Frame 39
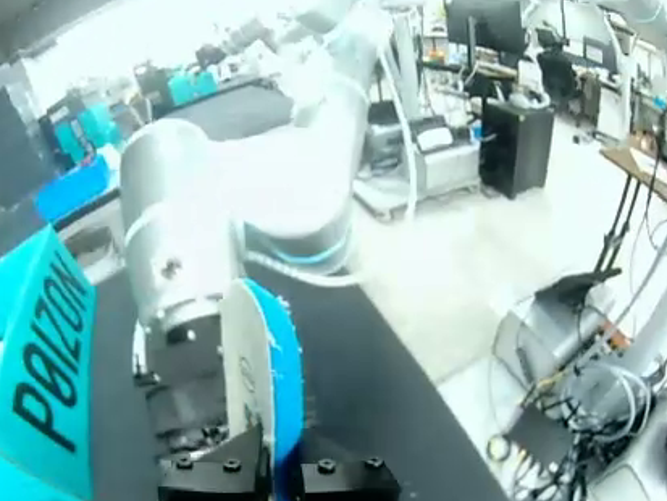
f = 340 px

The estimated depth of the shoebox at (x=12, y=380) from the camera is 0.202 m.
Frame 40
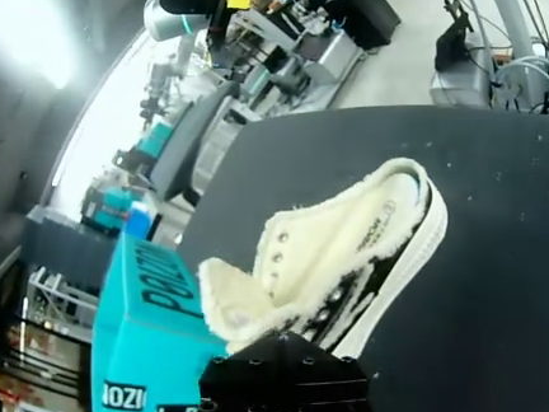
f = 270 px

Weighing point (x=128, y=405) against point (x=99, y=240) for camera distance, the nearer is point (x=128, y=405).
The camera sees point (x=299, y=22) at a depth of 2.031 m.
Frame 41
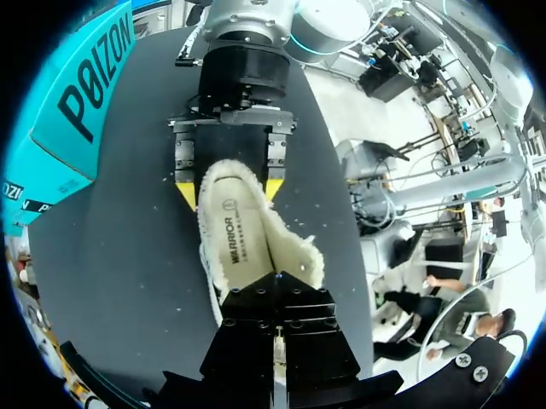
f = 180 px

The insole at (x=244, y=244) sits 0.192 m from the camera.
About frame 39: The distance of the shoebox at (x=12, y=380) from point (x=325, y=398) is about 0.326 m.
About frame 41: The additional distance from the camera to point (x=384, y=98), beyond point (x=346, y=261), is 1.314 m.
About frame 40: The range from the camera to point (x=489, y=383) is 0.108 m.
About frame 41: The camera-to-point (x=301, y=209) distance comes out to 0.254 m.
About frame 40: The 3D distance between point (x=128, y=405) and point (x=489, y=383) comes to 0.415 m.
